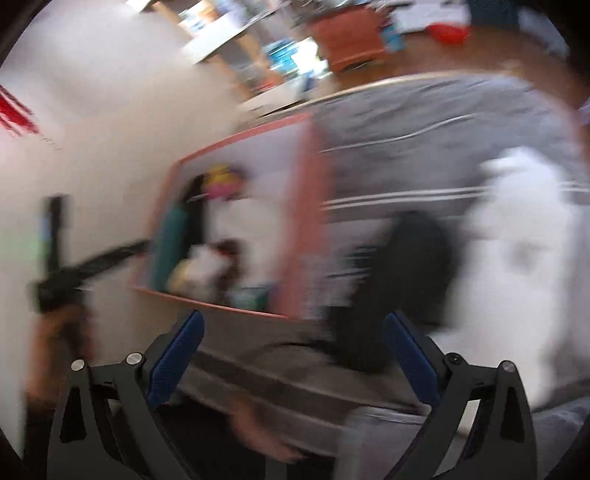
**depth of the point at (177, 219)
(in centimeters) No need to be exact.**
~42cm

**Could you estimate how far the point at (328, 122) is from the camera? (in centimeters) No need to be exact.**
~42cm

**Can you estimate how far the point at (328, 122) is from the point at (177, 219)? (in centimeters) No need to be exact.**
~37cm

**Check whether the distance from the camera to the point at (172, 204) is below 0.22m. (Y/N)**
N

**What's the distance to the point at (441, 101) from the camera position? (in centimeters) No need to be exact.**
~30cm

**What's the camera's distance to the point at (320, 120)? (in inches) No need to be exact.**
~17in

